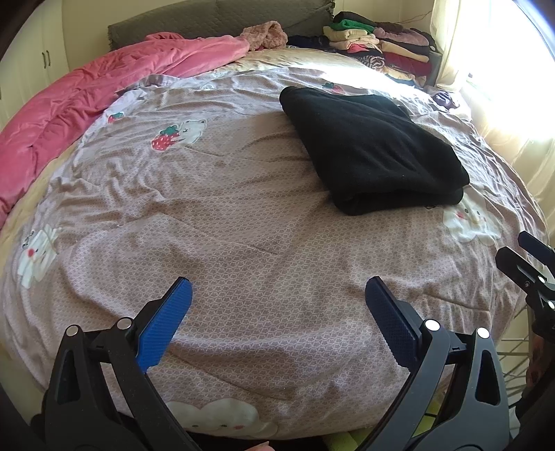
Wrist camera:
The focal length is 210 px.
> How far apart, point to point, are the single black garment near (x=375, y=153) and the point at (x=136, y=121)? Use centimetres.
44
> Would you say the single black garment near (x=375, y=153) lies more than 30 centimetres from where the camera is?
no
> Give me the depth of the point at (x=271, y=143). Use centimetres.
27
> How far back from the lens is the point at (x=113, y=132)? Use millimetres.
325
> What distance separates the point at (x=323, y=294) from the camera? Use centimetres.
15
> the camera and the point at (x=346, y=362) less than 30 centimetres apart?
yes
